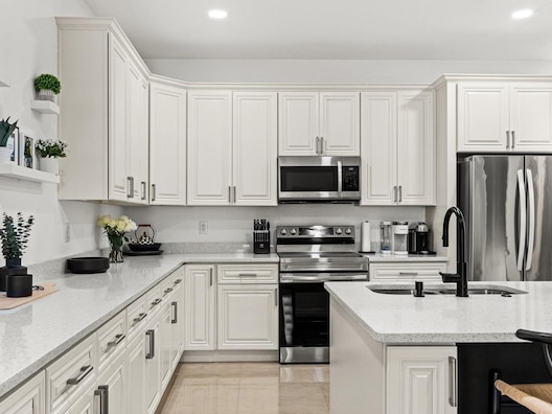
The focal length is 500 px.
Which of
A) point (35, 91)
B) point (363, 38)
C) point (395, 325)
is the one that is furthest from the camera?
point (363, 38)

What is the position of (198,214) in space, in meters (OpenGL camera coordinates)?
(-0.76, -0.08, -4.80)

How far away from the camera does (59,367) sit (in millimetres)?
1394

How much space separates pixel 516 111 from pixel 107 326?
3.90 metres

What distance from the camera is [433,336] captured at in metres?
1.51

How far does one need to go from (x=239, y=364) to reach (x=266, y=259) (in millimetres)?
931

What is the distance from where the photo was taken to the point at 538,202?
4064mm

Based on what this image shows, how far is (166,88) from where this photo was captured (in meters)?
4.36

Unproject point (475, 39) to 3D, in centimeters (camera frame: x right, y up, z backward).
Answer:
(173, 146, -434)

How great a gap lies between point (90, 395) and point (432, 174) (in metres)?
3.64

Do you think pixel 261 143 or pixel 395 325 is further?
pixel 261 143

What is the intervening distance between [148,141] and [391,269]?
7.72 ft

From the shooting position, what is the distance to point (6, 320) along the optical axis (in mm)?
1685

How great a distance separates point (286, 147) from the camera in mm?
4523

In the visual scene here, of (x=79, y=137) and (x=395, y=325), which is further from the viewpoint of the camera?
(x=79, y=137)

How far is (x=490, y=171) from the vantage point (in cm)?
405

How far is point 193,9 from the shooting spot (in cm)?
365

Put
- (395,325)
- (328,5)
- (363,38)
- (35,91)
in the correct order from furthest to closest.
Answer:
1. (363,38)
2. (328,5)
3. (35,91)
4. (395,325)

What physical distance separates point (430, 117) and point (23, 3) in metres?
3.38

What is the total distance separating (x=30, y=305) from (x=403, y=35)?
3571mm

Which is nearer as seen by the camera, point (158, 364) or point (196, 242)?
point (158, 364)

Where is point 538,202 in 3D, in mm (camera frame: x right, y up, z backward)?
(2135, 38, -4064)

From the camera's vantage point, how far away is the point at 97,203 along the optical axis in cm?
384
